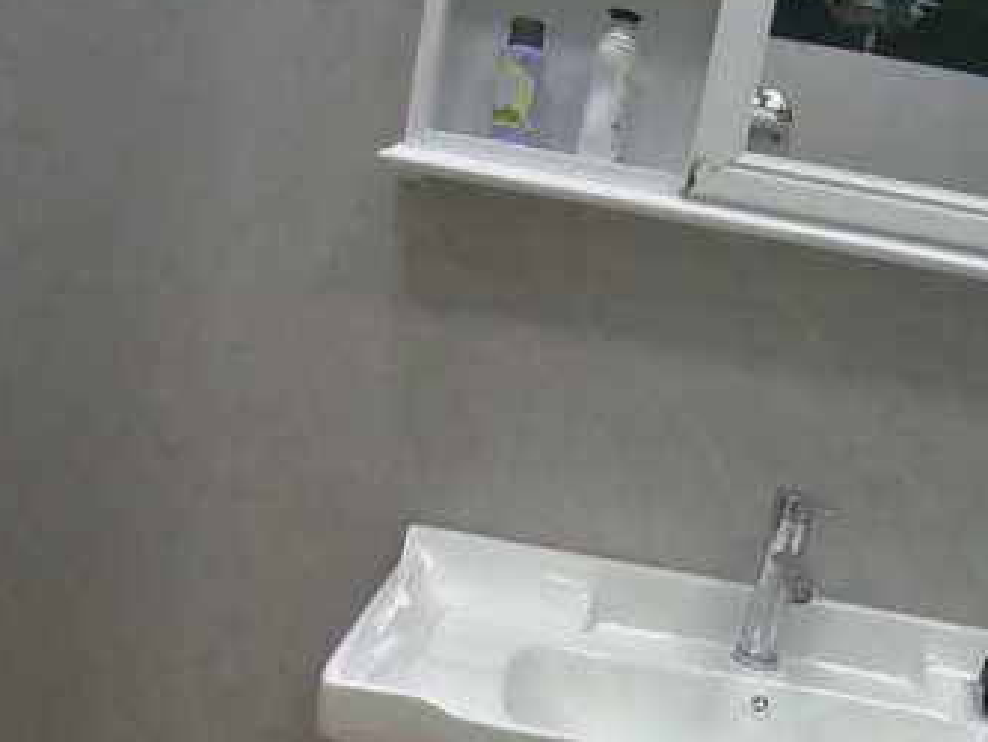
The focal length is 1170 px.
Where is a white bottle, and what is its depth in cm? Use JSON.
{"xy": [603, 129], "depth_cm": 114.5}
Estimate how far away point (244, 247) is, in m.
1.248
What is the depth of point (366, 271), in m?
1.251
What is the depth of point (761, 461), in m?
1.280
